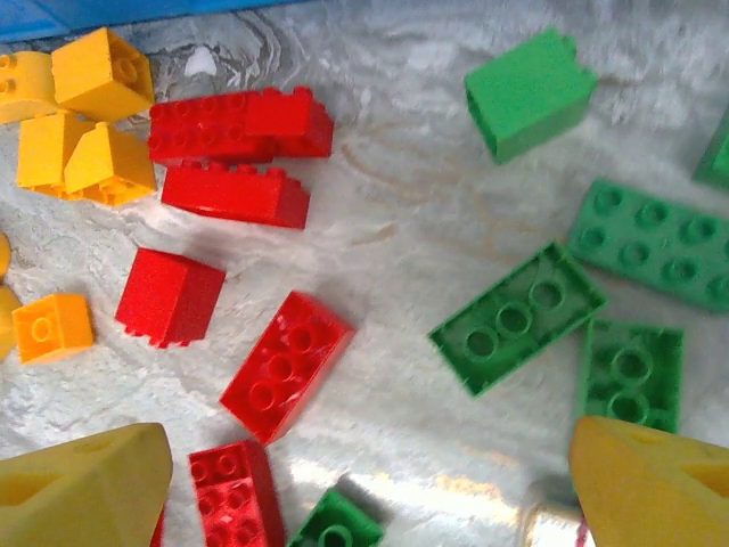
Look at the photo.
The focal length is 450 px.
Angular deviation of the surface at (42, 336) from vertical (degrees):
89°
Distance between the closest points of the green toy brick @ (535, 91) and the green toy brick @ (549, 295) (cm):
4.2 centimetres
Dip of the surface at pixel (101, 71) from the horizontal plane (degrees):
2°
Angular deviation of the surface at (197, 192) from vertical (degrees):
90°
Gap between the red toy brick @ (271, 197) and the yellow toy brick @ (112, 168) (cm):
3.2 centimetres
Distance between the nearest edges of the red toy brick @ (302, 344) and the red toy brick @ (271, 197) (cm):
3.1 centimetres
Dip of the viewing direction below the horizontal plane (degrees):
73°
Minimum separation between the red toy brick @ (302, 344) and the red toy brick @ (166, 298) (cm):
3.4 centimetres
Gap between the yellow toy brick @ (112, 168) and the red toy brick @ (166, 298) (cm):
4.3 centimetres
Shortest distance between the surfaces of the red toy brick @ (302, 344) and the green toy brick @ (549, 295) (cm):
3.4 centimetres
